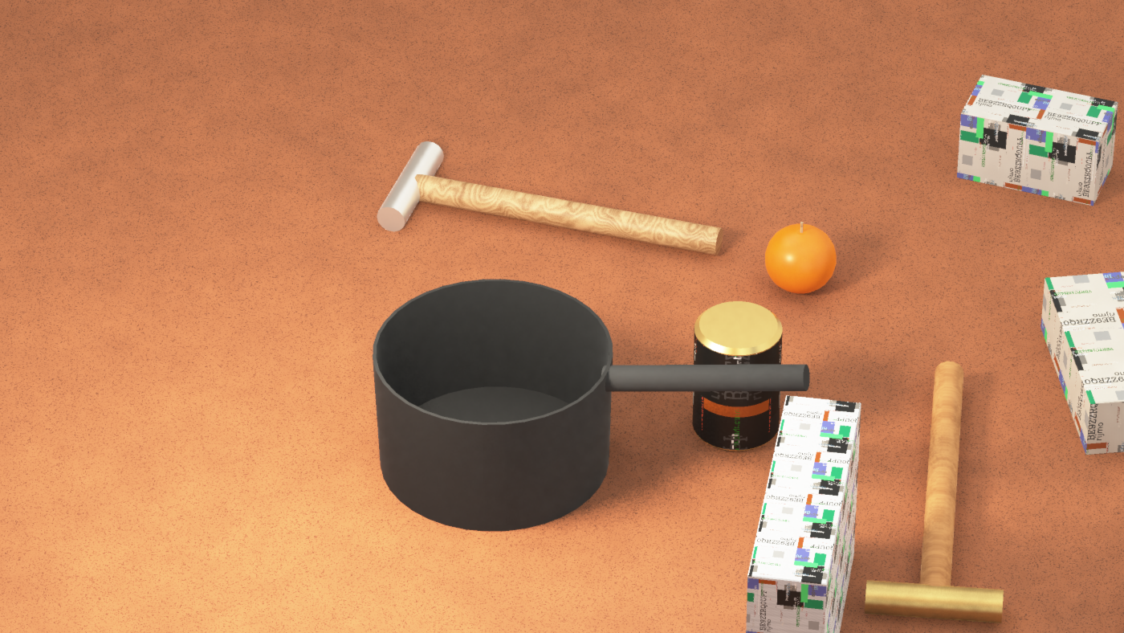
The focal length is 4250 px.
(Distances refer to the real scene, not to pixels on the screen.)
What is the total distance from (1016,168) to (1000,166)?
0.015m

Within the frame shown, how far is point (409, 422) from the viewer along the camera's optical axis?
3.488m

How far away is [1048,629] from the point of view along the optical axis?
3.424m

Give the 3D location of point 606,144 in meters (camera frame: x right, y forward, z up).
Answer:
(0.042, 3.977, 0.161)

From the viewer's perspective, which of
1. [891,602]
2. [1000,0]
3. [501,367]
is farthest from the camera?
[1000,0]

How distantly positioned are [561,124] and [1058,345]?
577 millimetres

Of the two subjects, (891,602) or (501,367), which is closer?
(891,602)

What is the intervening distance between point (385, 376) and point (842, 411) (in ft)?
1.377

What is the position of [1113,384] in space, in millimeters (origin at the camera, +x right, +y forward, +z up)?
(465, 3590, -57)

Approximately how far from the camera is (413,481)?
3.526 m

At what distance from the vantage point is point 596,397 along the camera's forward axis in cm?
349.9

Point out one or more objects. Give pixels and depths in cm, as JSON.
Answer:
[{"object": "box", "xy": [807, 520], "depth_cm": 328.5}]

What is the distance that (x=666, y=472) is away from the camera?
358.6 centimetres

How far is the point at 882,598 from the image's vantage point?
3.422m

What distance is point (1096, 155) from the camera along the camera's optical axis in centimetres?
386.0

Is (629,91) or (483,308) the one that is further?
(629,91)

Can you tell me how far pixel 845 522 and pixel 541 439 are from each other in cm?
27.3

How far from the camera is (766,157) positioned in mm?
3959
